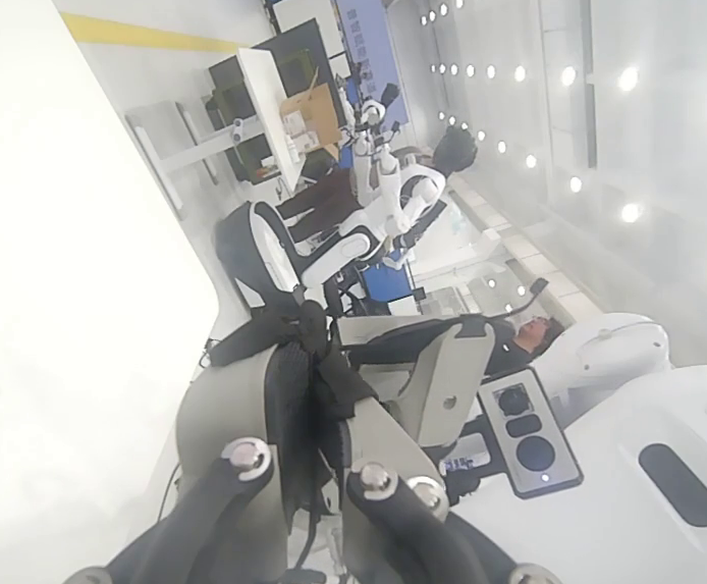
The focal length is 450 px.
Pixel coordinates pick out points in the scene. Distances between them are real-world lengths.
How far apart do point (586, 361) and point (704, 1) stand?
5.214 m

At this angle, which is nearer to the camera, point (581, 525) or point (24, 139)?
point (581, 525)

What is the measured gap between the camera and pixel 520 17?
646.3 centimetres

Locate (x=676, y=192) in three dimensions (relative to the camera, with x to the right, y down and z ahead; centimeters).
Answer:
(312.4, -88.3, 489.9)

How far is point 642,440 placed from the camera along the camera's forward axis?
1.171ft

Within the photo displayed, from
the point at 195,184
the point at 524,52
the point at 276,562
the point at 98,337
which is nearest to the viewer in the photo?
the point at 276,562

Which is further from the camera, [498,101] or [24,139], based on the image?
[498,101]

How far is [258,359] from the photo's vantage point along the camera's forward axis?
0.382 feet

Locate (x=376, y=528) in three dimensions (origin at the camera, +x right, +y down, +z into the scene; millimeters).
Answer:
(4, 45, 80)

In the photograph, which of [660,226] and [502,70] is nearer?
[660,226]

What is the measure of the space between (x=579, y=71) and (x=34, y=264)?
6.474 meters

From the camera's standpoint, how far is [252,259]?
234.6 cm

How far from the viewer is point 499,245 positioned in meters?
6.726

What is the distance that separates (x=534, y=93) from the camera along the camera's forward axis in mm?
6492

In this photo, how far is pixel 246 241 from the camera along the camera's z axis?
7.720 ft

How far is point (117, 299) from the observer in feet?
1.775

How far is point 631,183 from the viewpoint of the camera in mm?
5370

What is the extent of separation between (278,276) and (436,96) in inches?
223.67

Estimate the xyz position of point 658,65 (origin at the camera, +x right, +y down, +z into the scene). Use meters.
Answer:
(2.799, -2.004, 4.845)

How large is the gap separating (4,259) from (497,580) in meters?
0.483

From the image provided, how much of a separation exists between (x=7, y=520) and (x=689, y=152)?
18.629 feet

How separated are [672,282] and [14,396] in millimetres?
5960

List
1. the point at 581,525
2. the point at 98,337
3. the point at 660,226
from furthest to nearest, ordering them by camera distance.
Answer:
1. the point at 660,226
2. the point at 98,337
3. the point at 581,525
